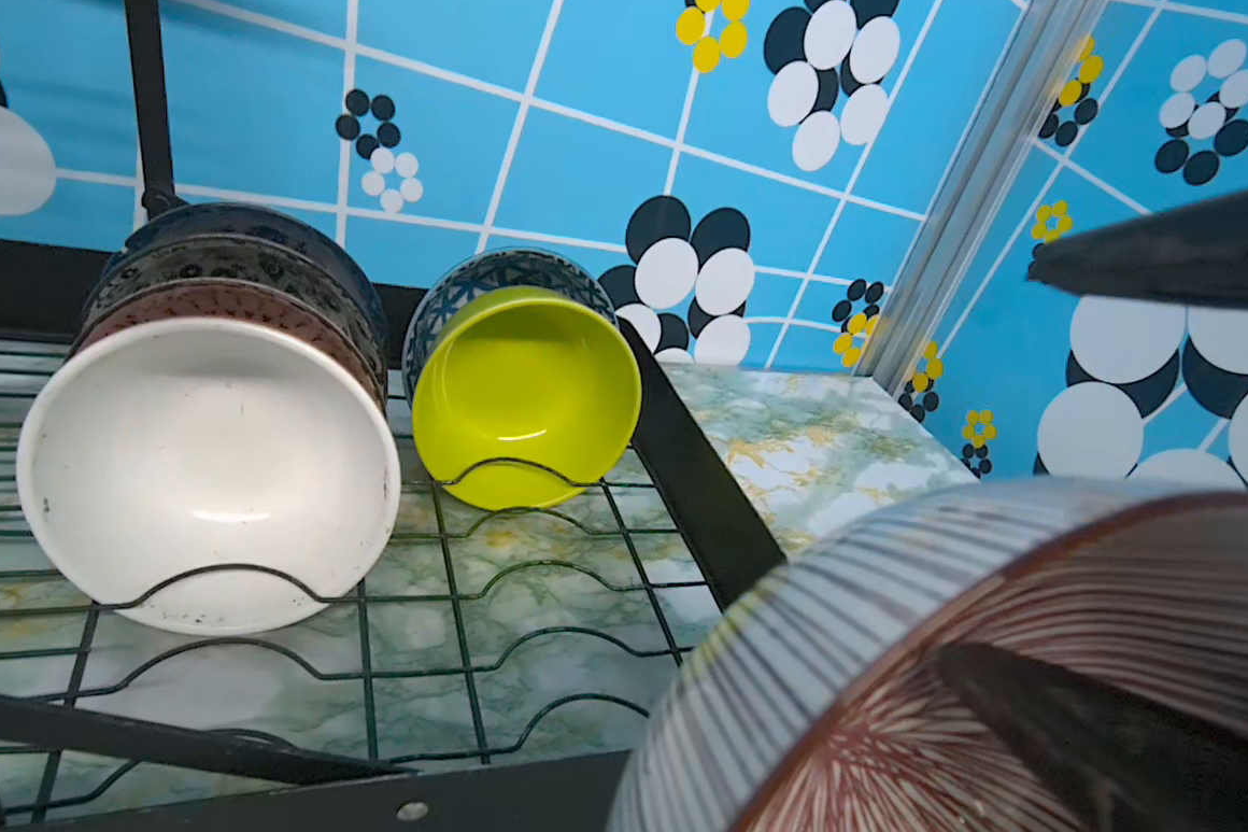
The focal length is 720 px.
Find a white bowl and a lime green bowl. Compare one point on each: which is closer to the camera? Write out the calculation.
White bowl: at (209, 448), depth ≈ 28.5 cm
Lime green bowl: at (532, 381), depth ≈ 38.5 cm
Depths: 28.5 < 38.5
Answer: white bowl
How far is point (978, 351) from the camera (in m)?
0.634
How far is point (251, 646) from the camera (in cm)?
28.3
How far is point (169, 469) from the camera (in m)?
0.280
